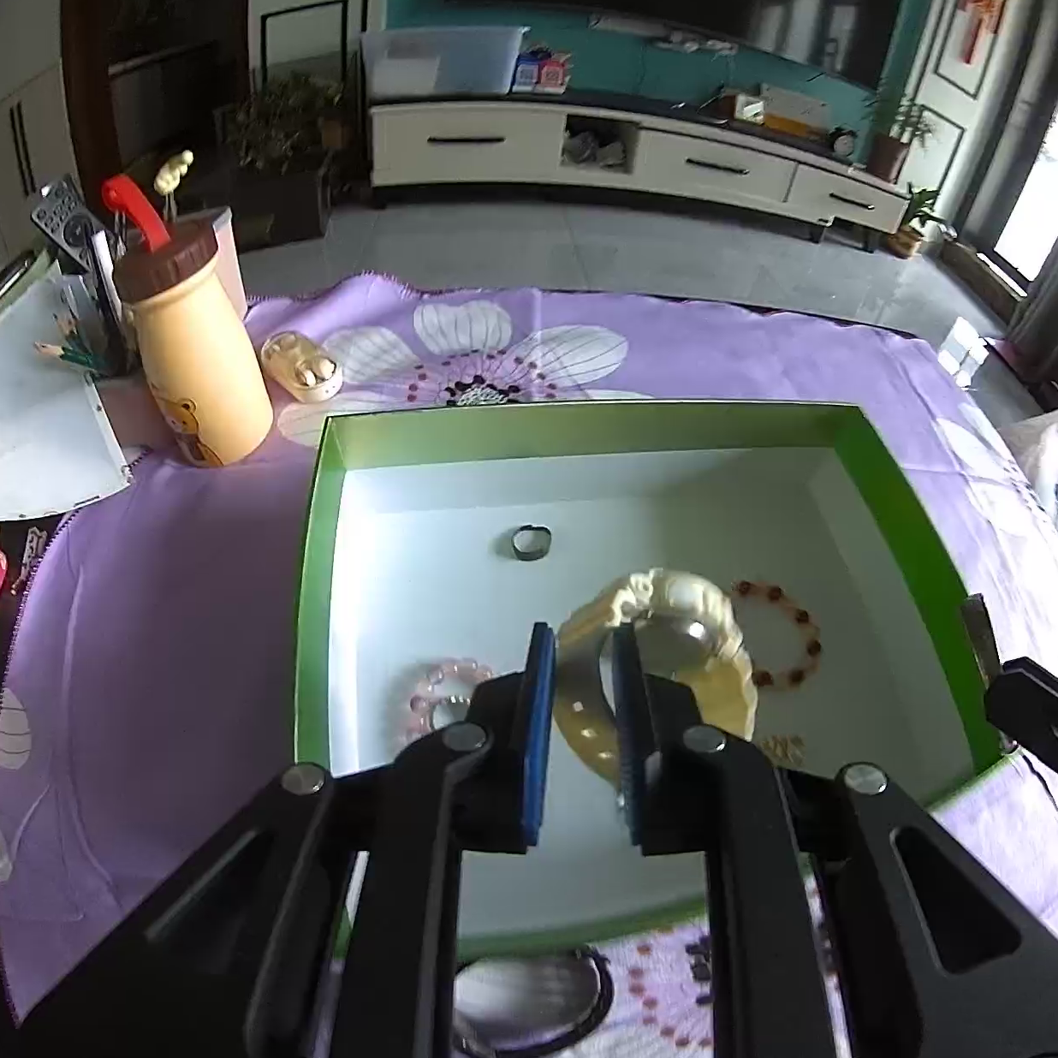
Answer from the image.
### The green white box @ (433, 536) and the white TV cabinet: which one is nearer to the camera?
the green white box

